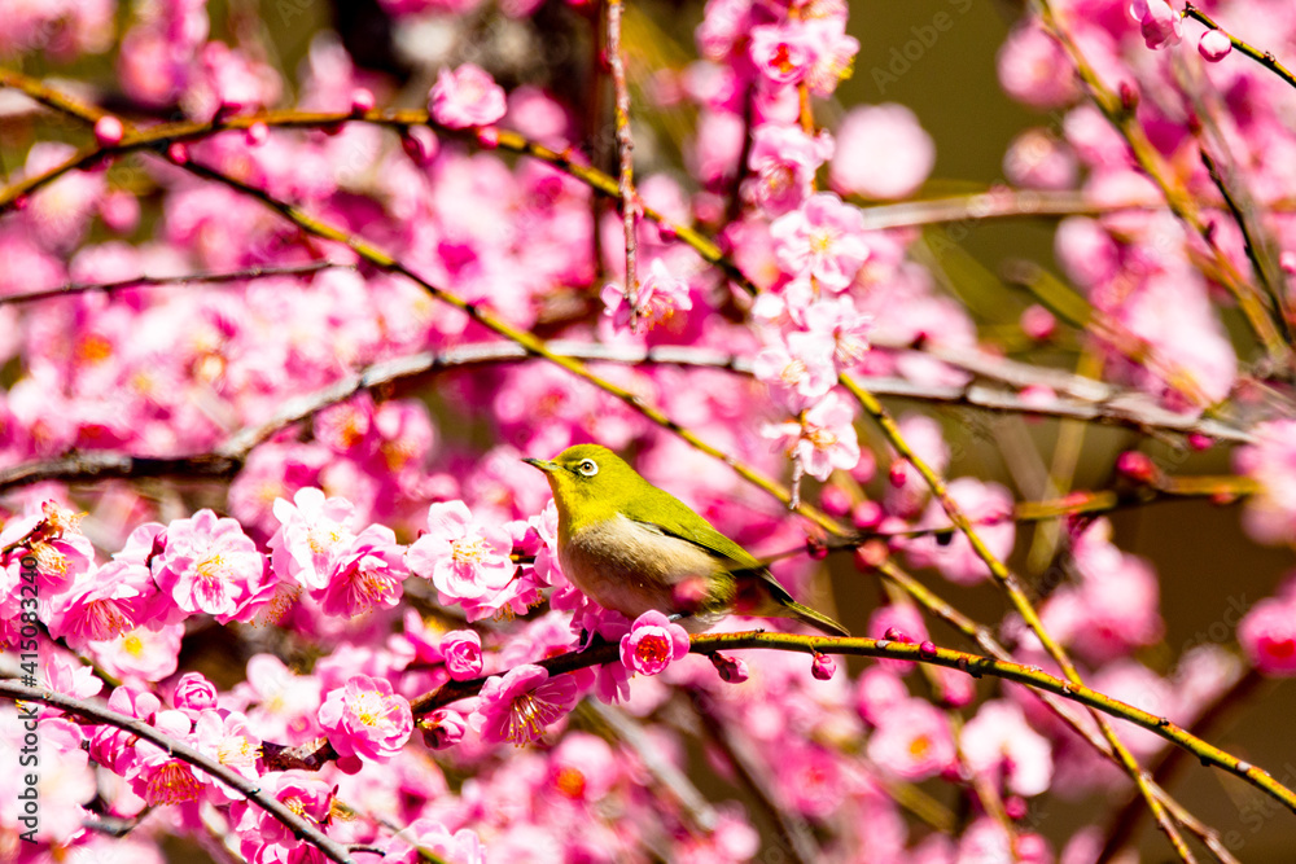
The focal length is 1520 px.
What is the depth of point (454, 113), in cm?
54.2
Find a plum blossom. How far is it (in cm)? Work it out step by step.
Position in the image: (210, 566)
Opposite edges: (166, 534), (254, 597)
Span in pixels = sqrt((254 - 166)^2 + (597 - 534)^2) = 108 px
Physical span ≈ 3.1 cm
Distance from the camera = focal length * physical span / span in pixels = 1520 * 3.1 / 108 = 43.6 cm
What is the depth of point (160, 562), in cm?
43.9
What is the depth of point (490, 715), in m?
0.438
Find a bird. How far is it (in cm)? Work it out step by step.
Position in the image: (655, 548)
Opposite edges: (522, 460), (849, 634)
Span in pixels = sqrt((849 - 522)^2 + (634 - 460)^2) = 370 px
Physical span ≈ 11.3 cm
Distance from the camera = focal length * physical span / span in pixels = 1520 * 11.3 / 370 = 46.4 cm
